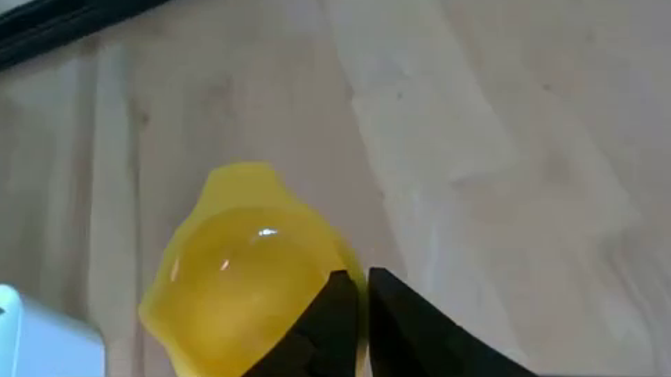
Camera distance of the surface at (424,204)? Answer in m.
It's about 0.306 m away.
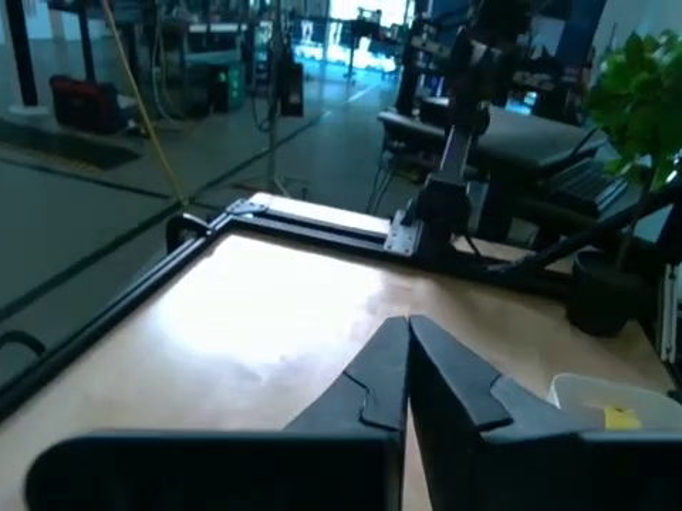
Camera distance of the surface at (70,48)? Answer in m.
It's about 5.068 m away.
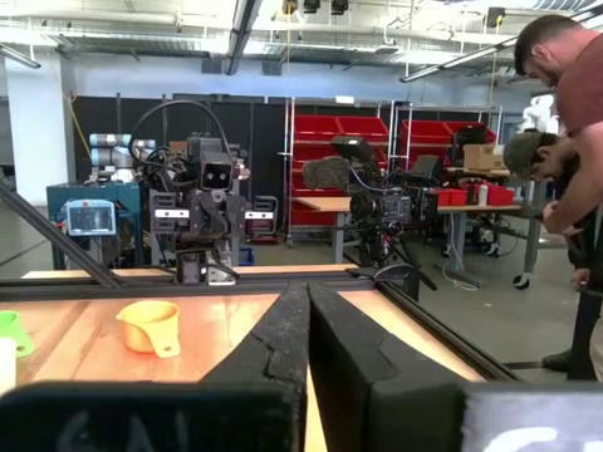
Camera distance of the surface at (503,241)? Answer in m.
It's about 4.013 m away.
